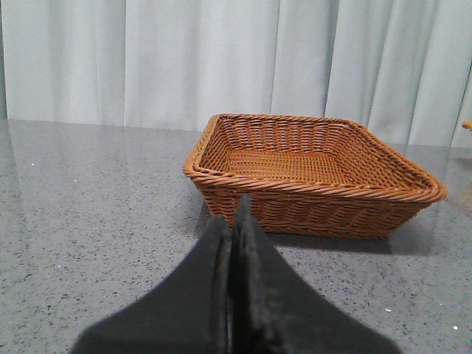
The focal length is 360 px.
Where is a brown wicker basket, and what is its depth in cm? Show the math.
Pixel: (310, 195)
Opposite edges: (183, 167), (444, 185)
Size in the image = √((444 − 183)² + (185 − 167)²) = 262 px
Real size ≈ 24.0 cm
Distance = focal length × real size / size in the image = 360 × 24.0 / 262 = 33.0 cm
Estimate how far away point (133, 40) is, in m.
0.741
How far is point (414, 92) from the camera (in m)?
0.786
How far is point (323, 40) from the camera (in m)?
0.741
